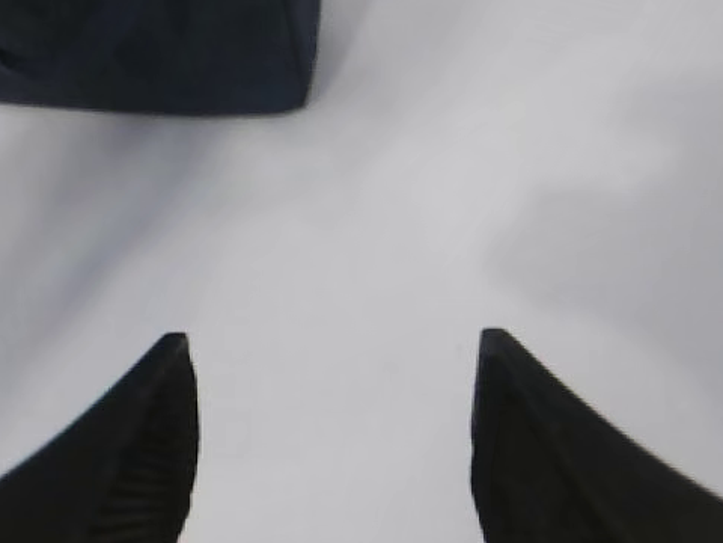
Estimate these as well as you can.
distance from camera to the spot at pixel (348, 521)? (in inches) Approximately 14in.
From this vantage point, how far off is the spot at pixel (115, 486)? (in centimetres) 8cm.
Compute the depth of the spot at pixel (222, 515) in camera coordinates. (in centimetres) Approximately 36cm.
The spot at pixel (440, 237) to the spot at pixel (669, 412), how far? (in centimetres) About 14cm, straight-line.
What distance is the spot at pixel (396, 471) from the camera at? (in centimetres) The camera is 37cm from the spot at pixel (396, 471).
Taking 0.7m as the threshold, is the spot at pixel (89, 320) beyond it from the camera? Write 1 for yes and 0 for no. 0
